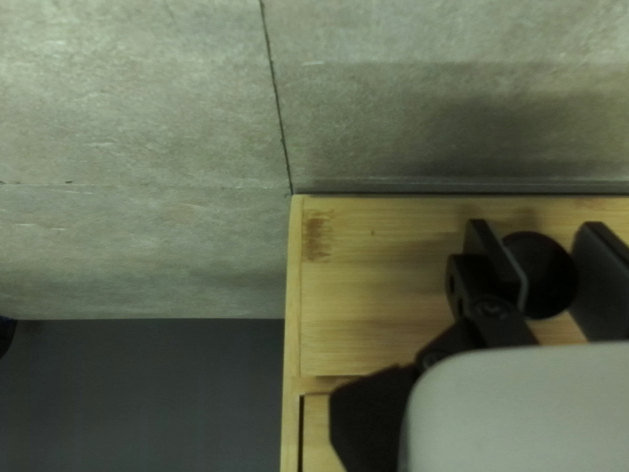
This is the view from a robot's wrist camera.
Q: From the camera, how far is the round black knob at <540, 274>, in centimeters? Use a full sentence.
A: The distance from the camera to the round black knob at <540, 274> is 15.0 cm.
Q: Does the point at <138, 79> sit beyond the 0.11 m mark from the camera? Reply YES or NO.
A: YES
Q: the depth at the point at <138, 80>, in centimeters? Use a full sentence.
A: From the lens, the point at <138, 80> is about 14.3 cm away.
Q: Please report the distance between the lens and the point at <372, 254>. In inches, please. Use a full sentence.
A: The point at <372, 254> sits 7.0 in from the camera.
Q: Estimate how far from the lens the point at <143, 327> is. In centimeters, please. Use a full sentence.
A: The point at <143, 327> lies at roughly 51.3 cm from the camera.
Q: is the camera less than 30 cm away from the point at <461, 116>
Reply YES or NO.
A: YES
